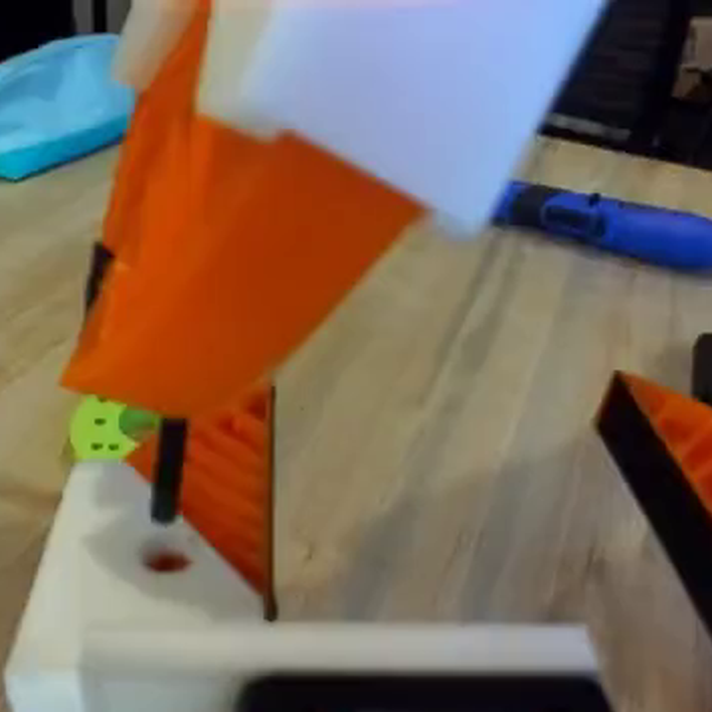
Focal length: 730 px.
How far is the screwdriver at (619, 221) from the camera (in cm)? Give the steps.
Physical size ≈ 4.0 cm
Edge pixels: (613, 250), (623, 203)
Size in the image = √((623 - 613)² + (250 - 203)²) = 48 px
Distance = focal length · physical size / size in the image = 730 · 4.0 / 48 = 60.8 cm
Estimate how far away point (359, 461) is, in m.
0.411
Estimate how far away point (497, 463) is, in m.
0.418
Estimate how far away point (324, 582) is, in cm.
34.5
